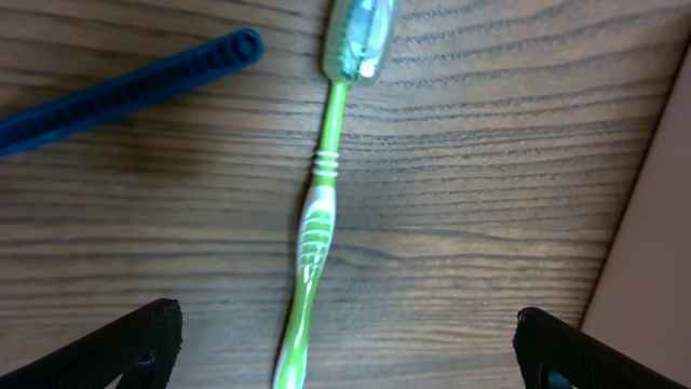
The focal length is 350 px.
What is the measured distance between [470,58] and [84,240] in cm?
16.7

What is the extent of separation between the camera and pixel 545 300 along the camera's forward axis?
189 millimetres

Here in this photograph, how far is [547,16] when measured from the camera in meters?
0.145

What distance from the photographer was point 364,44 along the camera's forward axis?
0.113 metres

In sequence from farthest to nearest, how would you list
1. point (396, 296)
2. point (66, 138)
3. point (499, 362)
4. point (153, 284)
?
1. point (499, 362)
2. point (396, 296)
3. point (153, 284)
4. point (66, 138)

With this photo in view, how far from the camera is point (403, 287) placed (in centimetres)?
16.7

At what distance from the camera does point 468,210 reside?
0.532 ft

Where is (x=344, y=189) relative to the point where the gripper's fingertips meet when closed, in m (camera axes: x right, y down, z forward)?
(0.000, -0.036, 0.052)

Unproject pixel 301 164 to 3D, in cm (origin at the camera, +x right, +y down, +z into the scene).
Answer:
(-1.8, -1.2, 14.0)

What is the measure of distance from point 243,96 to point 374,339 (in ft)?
0.415

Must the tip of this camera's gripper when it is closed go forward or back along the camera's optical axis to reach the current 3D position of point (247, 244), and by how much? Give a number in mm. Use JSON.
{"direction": "forward", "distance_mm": 50}

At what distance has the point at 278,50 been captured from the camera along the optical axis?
0.416ft

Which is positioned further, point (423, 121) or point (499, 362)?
point (499, 362)

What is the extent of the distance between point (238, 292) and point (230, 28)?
10.4 centimetres

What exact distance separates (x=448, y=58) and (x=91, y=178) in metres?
0.143

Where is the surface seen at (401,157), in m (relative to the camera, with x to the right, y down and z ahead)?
(0.023, -0.016, 0.148)

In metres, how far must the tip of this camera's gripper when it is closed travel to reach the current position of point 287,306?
0.069

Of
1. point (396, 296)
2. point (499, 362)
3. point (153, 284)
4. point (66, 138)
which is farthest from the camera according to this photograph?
point (499, 362)

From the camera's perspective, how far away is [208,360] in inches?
6.17

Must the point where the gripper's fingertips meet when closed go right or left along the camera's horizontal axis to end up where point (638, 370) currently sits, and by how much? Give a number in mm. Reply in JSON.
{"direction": "right", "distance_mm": 52}

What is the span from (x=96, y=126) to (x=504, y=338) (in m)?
0.213

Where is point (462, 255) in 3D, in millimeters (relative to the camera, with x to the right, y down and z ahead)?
(56, 29, 169)

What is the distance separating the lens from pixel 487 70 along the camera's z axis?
14.6 cm

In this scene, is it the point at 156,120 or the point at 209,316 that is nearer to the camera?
the point at 156,120

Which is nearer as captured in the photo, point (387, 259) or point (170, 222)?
point (170, 222)

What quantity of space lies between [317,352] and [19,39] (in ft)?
0.538

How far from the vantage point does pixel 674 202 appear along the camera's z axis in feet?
0.509
